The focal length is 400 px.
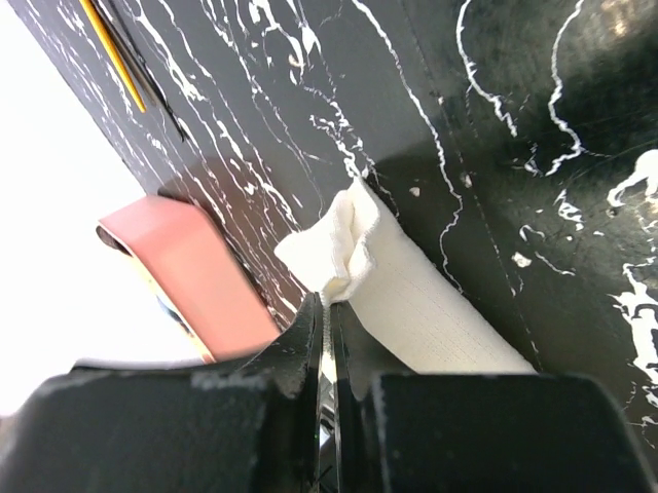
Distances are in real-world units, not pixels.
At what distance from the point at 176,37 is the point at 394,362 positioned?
0.789 feet

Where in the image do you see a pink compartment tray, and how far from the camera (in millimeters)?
(196,271), 415 millimeters

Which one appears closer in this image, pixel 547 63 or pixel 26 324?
pixel 547 63

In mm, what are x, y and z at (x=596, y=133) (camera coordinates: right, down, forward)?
(68, -30, 102)

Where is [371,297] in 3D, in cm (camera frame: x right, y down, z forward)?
(1.5, 1.9, 16.1)

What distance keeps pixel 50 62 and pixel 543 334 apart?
2.335 feet

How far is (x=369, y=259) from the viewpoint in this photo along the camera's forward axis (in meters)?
0.146

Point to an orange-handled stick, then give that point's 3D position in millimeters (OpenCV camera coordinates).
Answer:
[114,57], at (-177, -157, 322)

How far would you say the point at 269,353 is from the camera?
0.293 ft

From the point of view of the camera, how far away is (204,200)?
407 millimetres

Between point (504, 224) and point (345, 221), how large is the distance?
60mm

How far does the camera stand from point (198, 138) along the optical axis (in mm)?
312

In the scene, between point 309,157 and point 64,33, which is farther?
point 64,33

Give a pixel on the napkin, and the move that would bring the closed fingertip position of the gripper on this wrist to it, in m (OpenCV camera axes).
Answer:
[411,298], offset (0.034, 0.000, 0.018)

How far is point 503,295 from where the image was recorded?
0.165 metres

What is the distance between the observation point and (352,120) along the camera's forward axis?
0.169m

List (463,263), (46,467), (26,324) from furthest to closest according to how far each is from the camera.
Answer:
(26,324), (463,263), (46,467)

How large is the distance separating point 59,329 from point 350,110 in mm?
645

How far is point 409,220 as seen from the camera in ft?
0.593

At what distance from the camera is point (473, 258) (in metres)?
0.165
